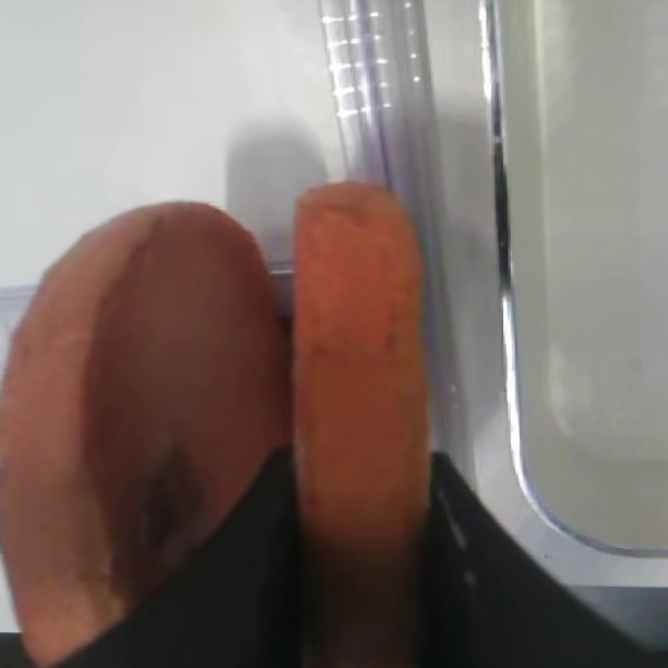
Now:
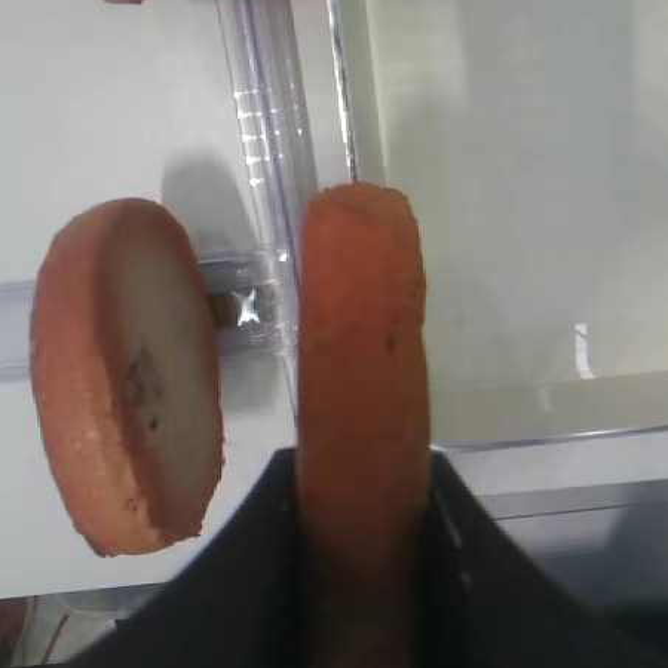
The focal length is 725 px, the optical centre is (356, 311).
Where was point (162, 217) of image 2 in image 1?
[217, 227]
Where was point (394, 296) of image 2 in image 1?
moved
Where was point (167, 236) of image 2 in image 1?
[224, 251]
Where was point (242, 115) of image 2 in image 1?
[337, 67]
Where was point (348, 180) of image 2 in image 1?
[484, 162]
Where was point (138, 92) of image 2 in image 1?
[194, 36]
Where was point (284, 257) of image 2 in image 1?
hidden
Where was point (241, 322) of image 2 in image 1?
hidden
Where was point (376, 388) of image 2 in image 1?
moved
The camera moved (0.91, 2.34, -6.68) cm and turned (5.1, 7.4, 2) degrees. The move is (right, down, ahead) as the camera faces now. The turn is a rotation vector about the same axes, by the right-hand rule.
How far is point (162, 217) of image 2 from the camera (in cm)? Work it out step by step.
Match in image 1: (217, 227)
Lens distortion: small
Without the rotation = (217, 227) rotated by (-5.1, -7.4, -2) degrees = (116, 297)
Parallax in y = 297 − 217 = 80 px
Pixels from centre = 297 − 311 = -14 px
Depth = (focal length × move down − pixels from centre × move ahead) ÷ parallax = (725 × 2.34 − (-14) × (-6.68)) ÷ 80 = (1696.5 − 93.52) ÷ 80 = 1602.98 ÷ 80 = 20.0 cm
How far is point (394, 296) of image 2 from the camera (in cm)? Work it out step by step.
Match in image 1: it moved, so can't triangulate
Estimated depth ≈ 9.7 cm
